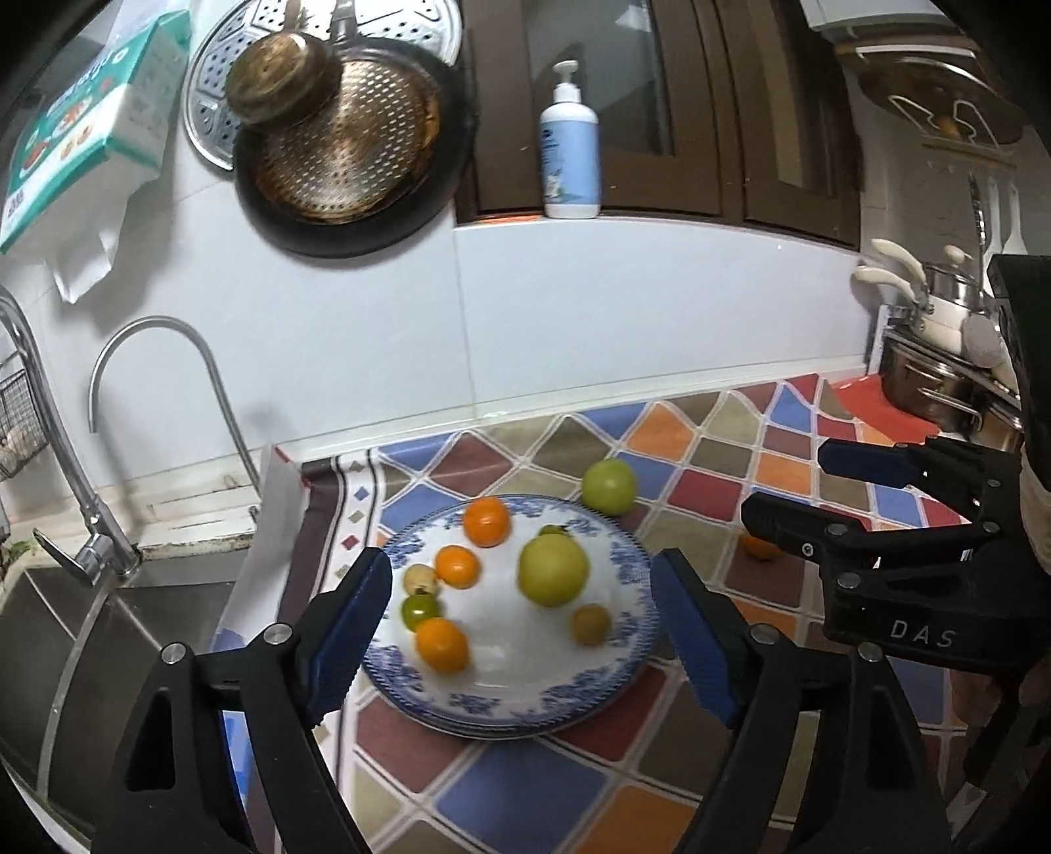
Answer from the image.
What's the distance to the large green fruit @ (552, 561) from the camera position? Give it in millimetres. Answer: Depth: 248 millimetres.
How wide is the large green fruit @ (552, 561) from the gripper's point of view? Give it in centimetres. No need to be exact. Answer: Maybe 5 centimetres.
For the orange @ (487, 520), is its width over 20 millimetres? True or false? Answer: true
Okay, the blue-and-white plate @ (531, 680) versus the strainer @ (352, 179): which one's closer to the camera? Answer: The blue-and-white plate is nearer.
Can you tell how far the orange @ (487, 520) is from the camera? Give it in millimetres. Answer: The depth is 309 millimetres.
